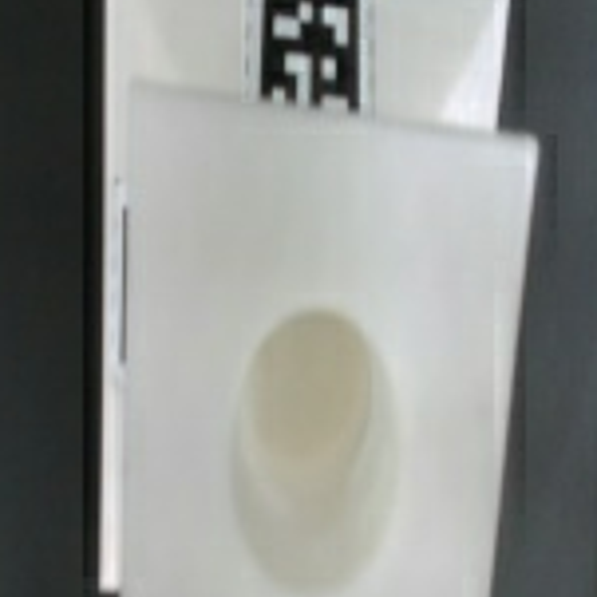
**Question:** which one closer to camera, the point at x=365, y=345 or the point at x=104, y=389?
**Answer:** The point at x=365, y=345 is closest.

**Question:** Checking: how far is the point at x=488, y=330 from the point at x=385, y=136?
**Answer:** It comes to 0.8 inches.

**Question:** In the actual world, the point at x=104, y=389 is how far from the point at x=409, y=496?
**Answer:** Looks like 3.5 inches.

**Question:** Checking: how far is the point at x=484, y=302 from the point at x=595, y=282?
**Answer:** Estimated: 3.3 inches.

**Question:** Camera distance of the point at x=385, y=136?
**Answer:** Somewhere near 3.3 inches.

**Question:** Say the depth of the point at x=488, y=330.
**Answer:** The camera is 3.5 inches from the point at x=488, y=330.

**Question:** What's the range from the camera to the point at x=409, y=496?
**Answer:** Its depth is about 3.6 inches.

